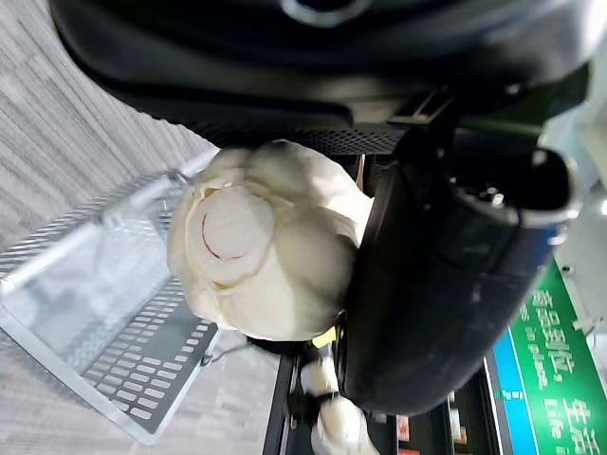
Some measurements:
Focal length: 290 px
pixel (374, 340) or pixel (149, 406) nearer camera: pixel (374, 340)
lens-to-pixel (210, 63) distance: 5.1 cm
camera-to-pixel (429, 375) distance: 6.7 cm
